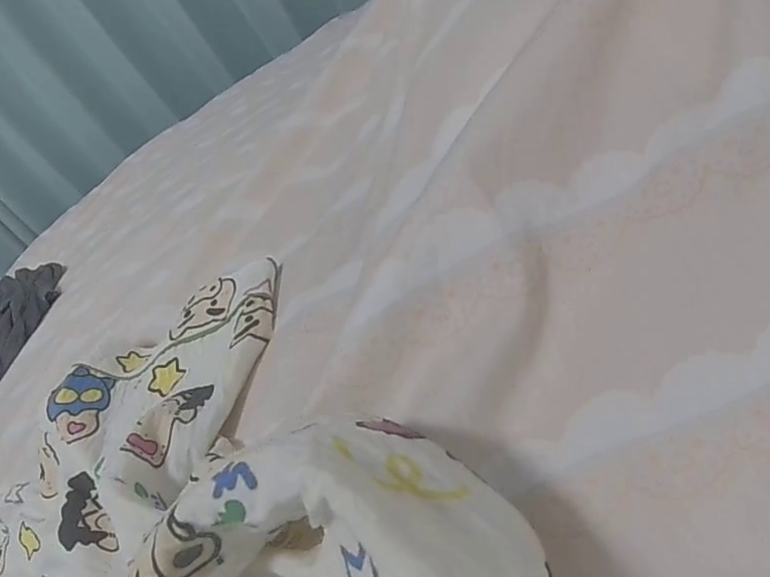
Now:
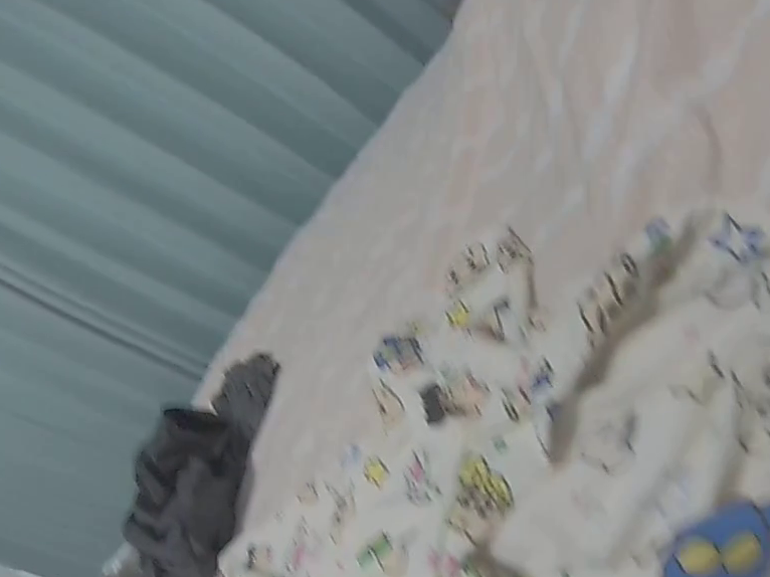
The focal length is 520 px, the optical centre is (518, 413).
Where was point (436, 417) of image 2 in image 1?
[68, 534]
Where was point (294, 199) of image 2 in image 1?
[186, 89]
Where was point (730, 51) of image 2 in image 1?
[635, 161]
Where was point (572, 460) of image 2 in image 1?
out of view
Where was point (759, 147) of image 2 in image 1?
[598, 364]
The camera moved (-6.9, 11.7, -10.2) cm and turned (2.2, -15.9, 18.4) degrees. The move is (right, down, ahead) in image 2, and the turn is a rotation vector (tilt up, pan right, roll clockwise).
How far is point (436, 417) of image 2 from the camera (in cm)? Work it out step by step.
Match in image 1: (68, 534)
Lens distortion: too large to triangulate
Depth ≈ 33.8 cm
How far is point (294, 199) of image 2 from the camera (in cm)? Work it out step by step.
Match in image 1: (186, 89)
Lens distortion: too large to triangulate
Depth ≈ 140.5 cm
